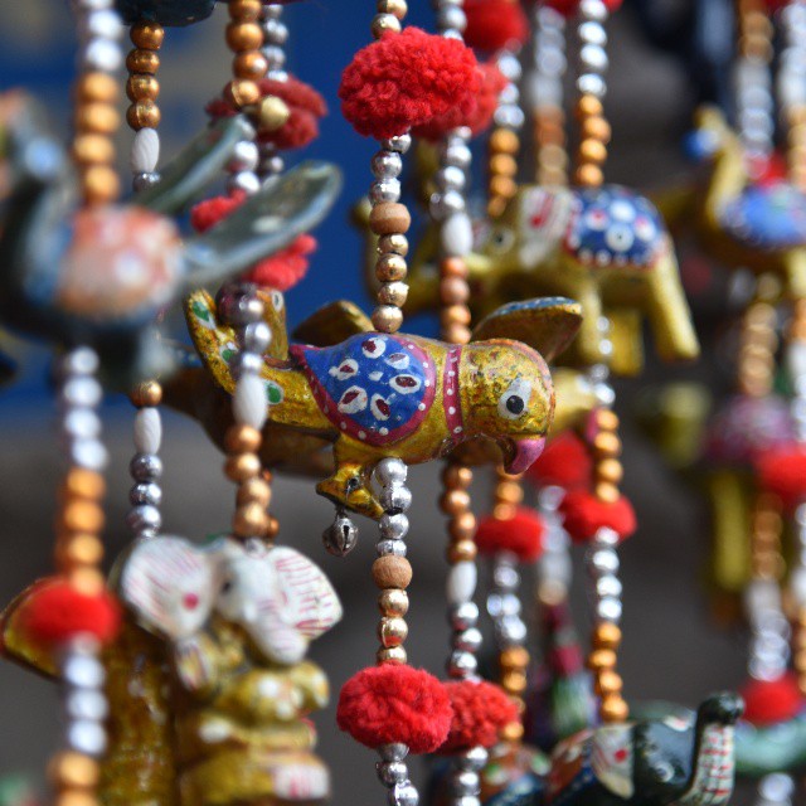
gripper aperture needed for the small metal bell @ (340, 535)?
0.008 meters.
I'm curious how wide the white bead @ (249, 402) is.
0.007 meters.
What is the real-world size of the red pom-pom @ (407, 82) at its longest?
0.031 meters.
